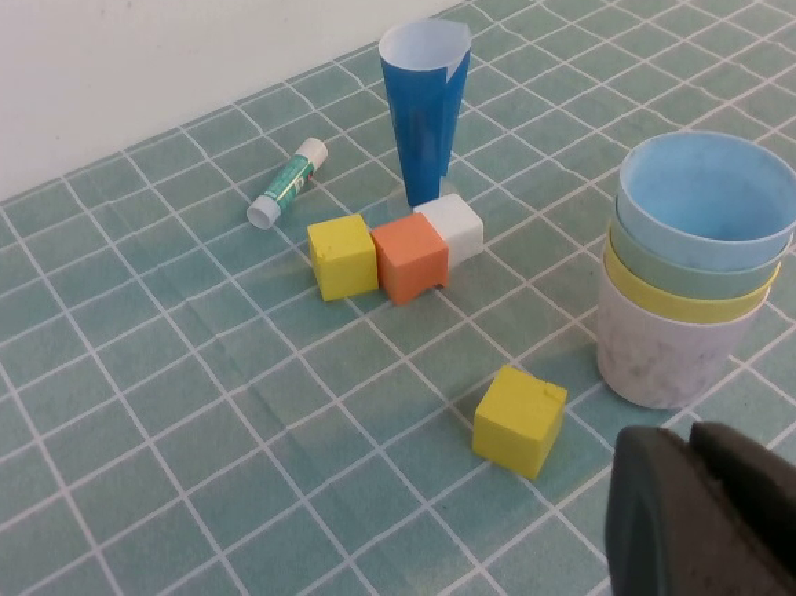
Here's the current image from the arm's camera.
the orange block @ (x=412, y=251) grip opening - 4.2 centimetres
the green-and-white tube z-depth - 58.6 centimetres
